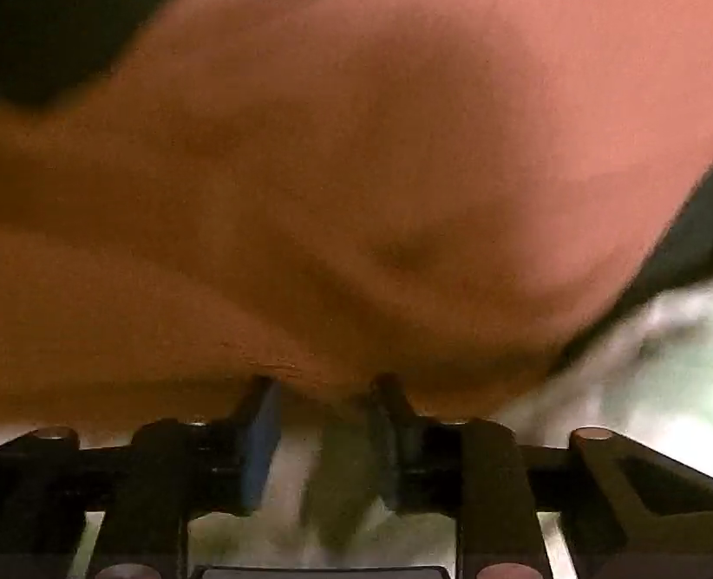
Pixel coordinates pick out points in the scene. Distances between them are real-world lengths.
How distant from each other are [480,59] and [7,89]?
0.169 m

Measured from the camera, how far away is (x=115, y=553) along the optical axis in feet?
0.198

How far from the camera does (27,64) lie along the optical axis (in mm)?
208

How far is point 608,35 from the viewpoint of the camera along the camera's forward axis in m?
0.182

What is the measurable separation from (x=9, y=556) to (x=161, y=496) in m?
0.021

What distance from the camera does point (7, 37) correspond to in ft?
0.685

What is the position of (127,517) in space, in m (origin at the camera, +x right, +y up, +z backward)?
(-0.026, -0.026, -0.067)

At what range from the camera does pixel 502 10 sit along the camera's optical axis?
0.175 metres

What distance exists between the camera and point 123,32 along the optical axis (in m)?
0.207

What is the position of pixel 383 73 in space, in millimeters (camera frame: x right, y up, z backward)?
(8, 59, -169)

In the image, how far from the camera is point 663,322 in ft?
0.573

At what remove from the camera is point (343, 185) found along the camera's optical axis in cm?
16.3

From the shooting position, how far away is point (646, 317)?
177mm

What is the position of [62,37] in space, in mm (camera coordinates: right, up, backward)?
(-109, 92, -209)

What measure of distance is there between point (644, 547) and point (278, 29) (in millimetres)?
160
